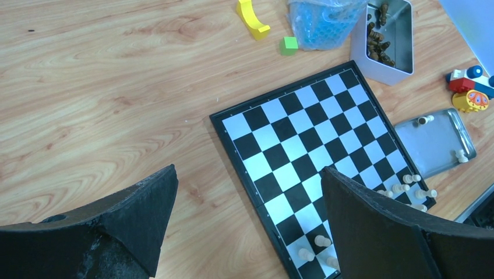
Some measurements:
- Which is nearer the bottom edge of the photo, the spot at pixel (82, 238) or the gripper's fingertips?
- The spot at pixel (82, 238)
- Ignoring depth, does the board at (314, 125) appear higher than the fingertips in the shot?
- Yes
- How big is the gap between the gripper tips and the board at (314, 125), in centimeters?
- Approximately 31.3 cm
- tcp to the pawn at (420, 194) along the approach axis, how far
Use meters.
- Approximately 0.131 m
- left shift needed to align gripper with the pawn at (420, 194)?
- No
